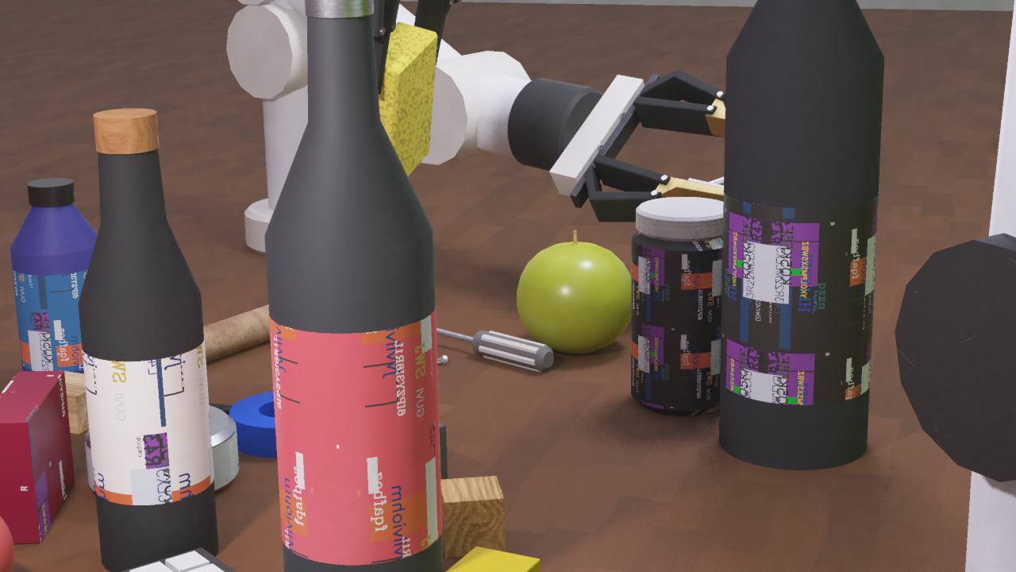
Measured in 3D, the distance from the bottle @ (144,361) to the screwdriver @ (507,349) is 38.2 centimetres.
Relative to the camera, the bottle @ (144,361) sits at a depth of 80.1 centimetres.
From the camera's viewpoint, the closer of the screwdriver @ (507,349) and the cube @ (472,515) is the cube.
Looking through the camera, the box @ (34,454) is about 86.6 centimetres away.
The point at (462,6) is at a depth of 334.6 centimetres.
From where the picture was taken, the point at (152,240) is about 80.0 centimetres away.
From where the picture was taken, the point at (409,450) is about 74.6 centimetres away.
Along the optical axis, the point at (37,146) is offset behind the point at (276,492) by 102.5 centimetres.
